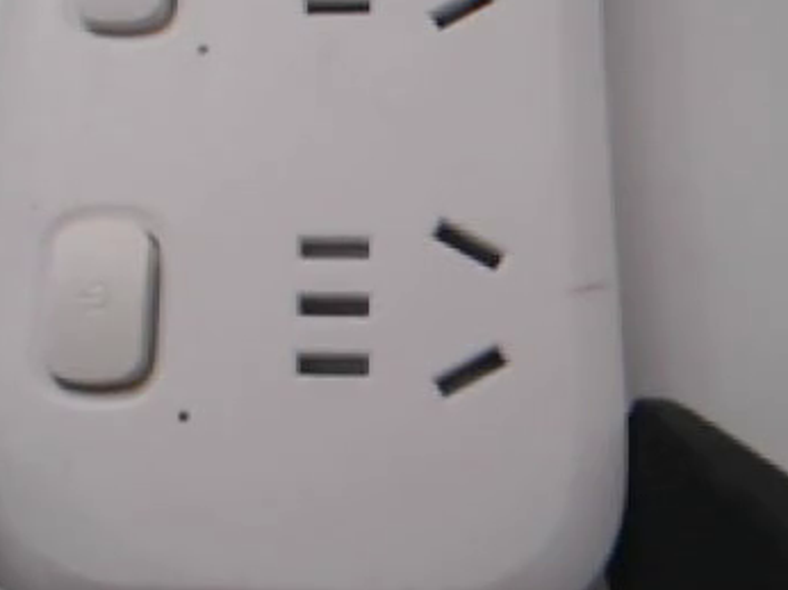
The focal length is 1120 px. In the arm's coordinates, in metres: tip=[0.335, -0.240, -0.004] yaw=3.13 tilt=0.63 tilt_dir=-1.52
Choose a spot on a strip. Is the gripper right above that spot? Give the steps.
Strip: at (301, 199)
Going straight down, the gripper lands at: (289, 537)
Offset right in the image ≈ 0.002 m
Offset up in the image ≈ 0.035 m
Image right, in the arm's axes = (cos(yaw), sin(yaw)) = (cos(3.13), sin(3.13)) = (-1.000, 0.012)
Image up, in the arm's axes = (-sin(yaw), cos(yaw)) = (-0.012, -1.000)
Move = offset right · image right + offset up · image up = 0.002 · (-1.000, 0.012) + 0.035 · (-0.012, -1.000) = (-0.002, -0.035) m
New position = tip + move = (0.335, -0.240) + (-0.002, -0.035) = (0.333, -0.275) m
Length of the move = √((-0.002)² + (-0.035)²) = 0.035 m
Lined up (within 0.02 m)? 0.035 ≥ 0.02, so no
